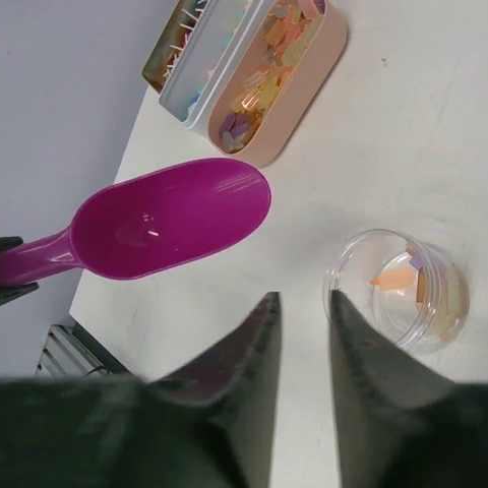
Input: Along the tool's pointing axis, how far past the tip is the magenta scoop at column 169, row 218, in millimetres?
Output: 106
Input: What side-to-side motion aligns the claw with the magenta scoop, in millimetres?
Output: left by 85
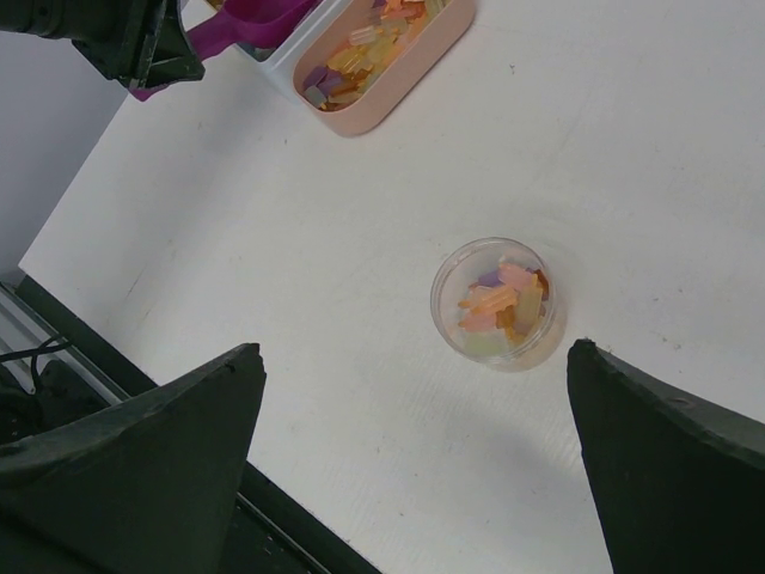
Input: Along the tool's pointing axis, how far past the tip is the magenta scoop, in millimetres?
Output: 407
Input: What side-to-side motion aligns the claw with the orange container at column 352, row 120, in millimetres?
Output: left by 59
